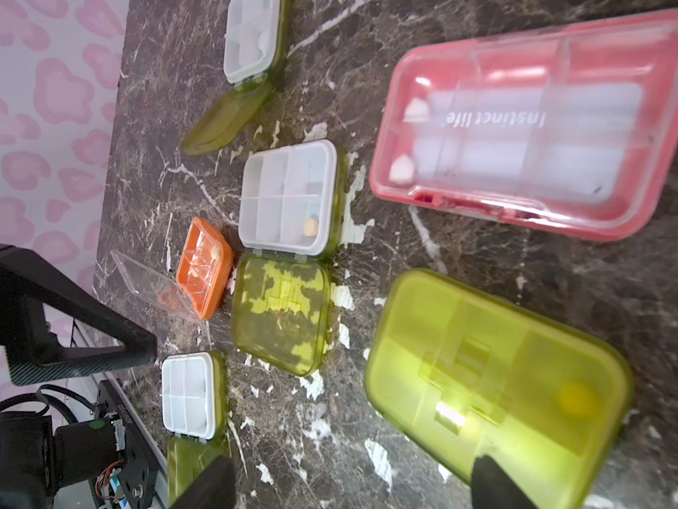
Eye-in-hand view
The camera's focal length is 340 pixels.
[request] pointing line of jaws within 40mm of the yellow-green lid @ (485, 379)
A: No
B: Yes
[reply] A: No
[request] Along the line the hand is pointing, how far ahead of the fingertips does the yellow-green lid @ (485, 379) lie?
A: 22mm
B: 42mm
[reply] B: 42mm
